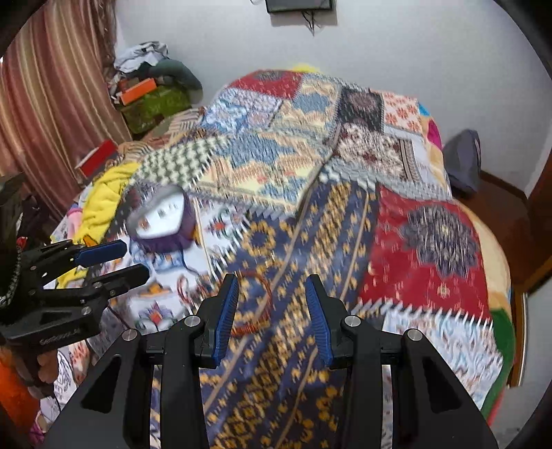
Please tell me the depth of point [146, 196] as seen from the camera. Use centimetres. roughly 32.8 cm
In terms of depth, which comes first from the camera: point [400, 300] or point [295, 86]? point [400, 300]
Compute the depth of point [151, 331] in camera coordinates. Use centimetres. roughly 17.9 cm
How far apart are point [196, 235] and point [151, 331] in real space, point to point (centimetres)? roughly 13.5 cm
